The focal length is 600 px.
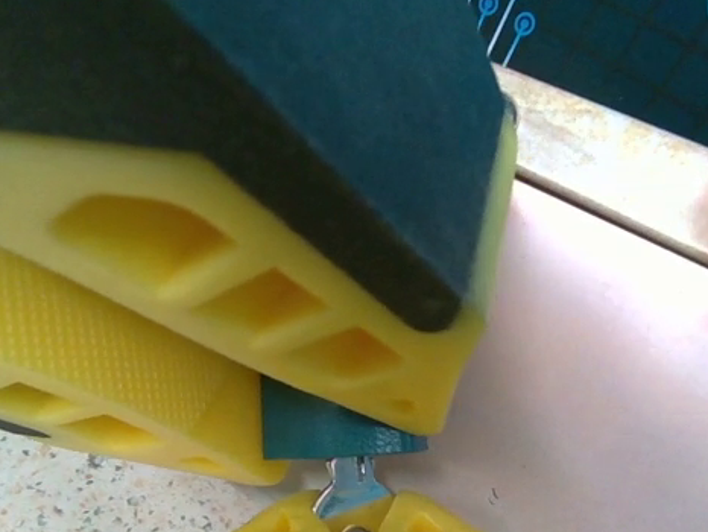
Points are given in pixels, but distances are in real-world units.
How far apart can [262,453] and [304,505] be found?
10 mm

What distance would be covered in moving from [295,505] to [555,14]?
498 millimetres

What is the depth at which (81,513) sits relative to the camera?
19.4cm

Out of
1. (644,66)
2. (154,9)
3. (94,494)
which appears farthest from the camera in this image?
(644,66)

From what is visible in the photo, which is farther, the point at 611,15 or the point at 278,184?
the point at 611,15

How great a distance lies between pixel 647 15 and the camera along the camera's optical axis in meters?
0.451

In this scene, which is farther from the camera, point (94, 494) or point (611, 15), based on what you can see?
point (611, 15)

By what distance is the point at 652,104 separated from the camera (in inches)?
18.40

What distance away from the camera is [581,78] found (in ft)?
1.617

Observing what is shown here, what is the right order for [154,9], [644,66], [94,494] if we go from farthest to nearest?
1. [644,66]
2. [94,494]
3. [154,9]

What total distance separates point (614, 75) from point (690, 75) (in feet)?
0.177

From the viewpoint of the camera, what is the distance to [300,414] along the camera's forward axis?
0.283ft

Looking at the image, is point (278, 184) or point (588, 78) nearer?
point (278, 184)

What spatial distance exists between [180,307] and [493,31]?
53.1 cm

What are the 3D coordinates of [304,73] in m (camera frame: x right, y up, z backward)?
(-0.004, 0.015, -0.047)

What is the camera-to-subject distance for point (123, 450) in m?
0.078

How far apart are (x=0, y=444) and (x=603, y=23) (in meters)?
0.483

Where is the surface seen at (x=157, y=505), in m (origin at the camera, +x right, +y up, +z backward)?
(-0.070, -0.085, -0.204)

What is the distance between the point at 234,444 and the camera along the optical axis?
0.275ft

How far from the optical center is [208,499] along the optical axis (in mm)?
211

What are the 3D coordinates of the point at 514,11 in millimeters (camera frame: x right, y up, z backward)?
(133, 210, -509)

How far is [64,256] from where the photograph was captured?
0.049 meters
